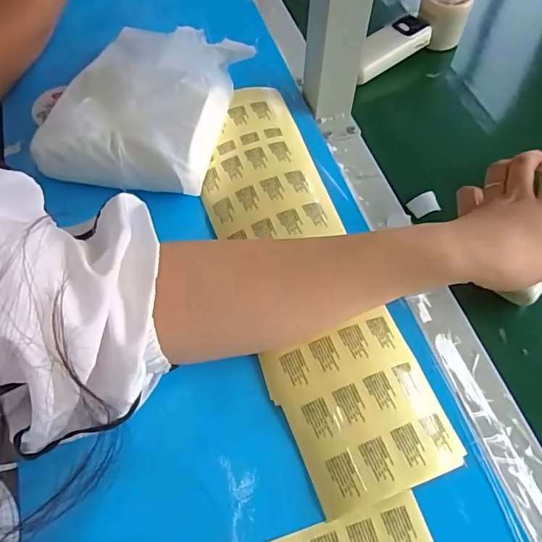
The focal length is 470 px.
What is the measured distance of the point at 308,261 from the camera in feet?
1.000

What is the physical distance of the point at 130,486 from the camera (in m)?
0.300

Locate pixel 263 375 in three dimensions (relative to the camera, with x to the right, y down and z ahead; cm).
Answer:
(-0.5, 7.3, 32.8)

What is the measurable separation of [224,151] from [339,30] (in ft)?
0.477

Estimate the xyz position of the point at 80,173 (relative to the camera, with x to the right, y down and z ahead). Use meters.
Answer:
(-0.163, -0.083, 0.402)

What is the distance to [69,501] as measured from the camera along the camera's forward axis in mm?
286

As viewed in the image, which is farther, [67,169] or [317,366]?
[67,169]

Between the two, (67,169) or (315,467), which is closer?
(315,467)

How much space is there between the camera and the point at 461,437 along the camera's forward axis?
315mm

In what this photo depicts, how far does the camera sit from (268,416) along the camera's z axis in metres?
0.322

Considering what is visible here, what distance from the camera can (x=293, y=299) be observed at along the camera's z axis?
30.8 centimetres

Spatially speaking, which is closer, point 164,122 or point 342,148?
point 164,122

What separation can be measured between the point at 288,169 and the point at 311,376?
0.608 ft

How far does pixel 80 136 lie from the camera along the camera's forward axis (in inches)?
15.33

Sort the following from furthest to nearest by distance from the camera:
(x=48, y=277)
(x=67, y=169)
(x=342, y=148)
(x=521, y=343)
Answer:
1. (x=342, y=148)
2. (x=67, y=169)
3. (x=521, y=343)
4. (x=48, y=277)

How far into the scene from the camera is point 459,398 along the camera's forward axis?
32.9cm

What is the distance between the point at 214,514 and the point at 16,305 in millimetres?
178

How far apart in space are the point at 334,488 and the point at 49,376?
7.00 inches

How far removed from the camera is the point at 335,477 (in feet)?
0.953

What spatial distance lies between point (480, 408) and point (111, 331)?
25.3 cm

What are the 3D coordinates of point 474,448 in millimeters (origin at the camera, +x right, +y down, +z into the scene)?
(135, 117, 312)

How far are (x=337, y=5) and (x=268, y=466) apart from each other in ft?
1.193

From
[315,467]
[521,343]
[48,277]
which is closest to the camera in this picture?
[48,277]
